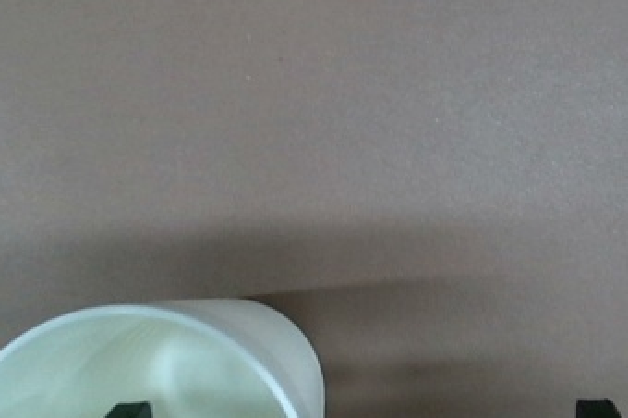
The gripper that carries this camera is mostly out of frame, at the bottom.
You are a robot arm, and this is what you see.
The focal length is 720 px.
To grasp the white round cup, the jaws have to slide left.
The white round cup has a depth from the camera of 217 mm.
